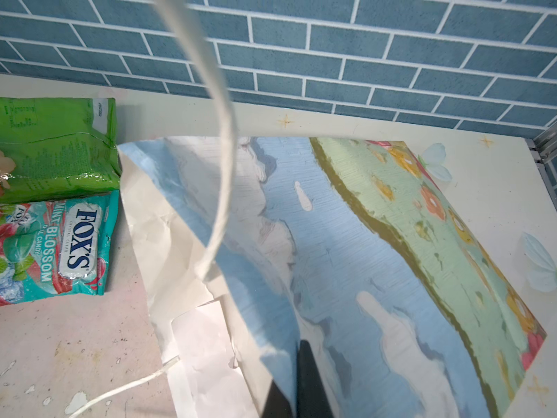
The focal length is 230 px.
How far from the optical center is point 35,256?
28.3 cm

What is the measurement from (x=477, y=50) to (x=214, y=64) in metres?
0.422

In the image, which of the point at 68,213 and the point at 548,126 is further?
the point at 548,126

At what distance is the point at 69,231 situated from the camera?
0.299 metres

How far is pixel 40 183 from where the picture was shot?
1.014 ft

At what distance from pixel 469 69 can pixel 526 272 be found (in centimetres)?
31.0

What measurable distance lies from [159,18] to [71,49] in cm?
19.4

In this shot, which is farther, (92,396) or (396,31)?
(396,31)

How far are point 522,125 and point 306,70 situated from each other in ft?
1.432

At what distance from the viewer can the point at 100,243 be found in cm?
30.4

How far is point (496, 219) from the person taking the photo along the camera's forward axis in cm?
35.3

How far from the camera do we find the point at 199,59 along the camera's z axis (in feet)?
1.359

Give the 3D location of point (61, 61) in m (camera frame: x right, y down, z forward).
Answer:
(-0.405, -0.258, 0.483)

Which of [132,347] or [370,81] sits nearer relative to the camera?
[132,347]

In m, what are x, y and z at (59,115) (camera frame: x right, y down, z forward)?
(-0.290, -0.116, 0.339)

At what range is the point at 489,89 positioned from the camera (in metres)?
0.395

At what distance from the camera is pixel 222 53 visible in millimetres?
419

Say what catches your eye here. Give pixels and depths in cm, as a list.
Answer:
- green chip bag (32, 152): 31.7 cm
- paper bag (333, 235): 16.8 cm
